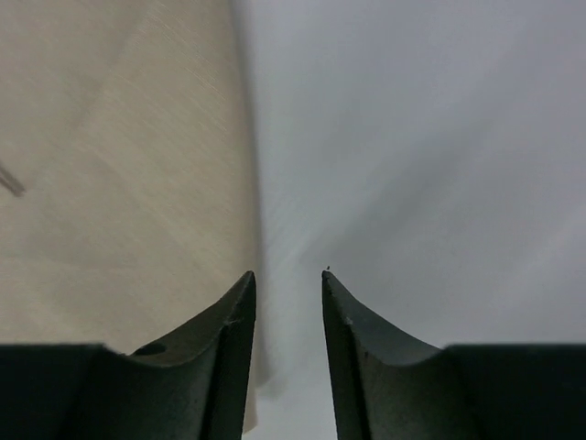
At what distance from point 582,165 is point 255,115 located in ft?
0.56

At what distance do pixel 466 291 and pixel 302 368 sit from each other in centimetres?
10.0

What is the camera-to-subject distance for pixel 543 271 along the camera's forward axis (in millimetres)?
190

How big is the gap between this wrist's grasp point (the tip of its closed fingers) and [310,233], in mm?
45

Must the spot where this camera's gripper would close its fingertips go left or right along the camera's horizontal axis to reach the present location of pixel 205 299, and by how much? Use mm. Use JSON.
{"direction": "left", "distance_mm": 45}

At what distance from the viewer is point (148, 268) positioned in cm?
19.5

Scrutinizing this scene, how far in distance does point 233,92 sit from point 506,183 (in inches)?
5.82

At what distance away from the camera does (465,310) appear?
0.639 ft

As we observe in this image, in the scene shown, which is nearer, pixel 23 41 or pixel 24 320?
pixel 23 41

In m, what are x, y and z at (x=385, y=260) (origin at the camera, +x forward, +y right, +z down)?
(0.191, 0.050, 0.021)

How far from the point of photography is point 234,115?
0.18 m

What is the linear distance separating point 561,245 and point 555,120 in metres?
0.07

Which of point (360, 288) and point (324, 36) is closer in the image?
point (324, 36)

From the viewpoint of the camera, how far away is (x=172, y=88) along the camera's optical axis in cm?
17.9

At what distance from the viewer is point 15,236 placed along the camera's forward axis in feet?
0.64

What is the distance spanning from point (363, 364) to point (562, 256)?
0.18 m

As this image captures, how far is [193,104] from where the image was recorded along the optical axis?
7.11 inches

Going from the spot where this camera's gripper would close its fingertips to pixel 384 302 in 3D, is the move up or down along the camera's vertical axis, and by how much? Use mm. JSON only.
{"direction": "down", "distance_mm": 24}

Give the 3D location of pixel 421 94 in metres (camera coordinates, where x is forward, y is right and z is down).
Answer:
(0.178, 0.065, -0.063)

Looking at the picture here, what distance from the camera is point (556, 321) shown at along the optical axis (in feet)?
0.64

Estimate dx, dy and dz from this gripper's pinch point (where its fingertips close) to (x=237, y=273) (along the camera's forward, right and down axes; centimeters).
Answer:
(4.5, -2.7, 0.8)

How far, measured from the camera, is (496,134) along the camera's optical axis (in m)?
0.18

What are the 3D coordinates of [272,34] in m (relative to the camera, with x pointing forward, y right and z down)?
(0.174, -0.009, -0.091)

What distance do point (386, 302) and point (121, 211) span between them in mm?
152
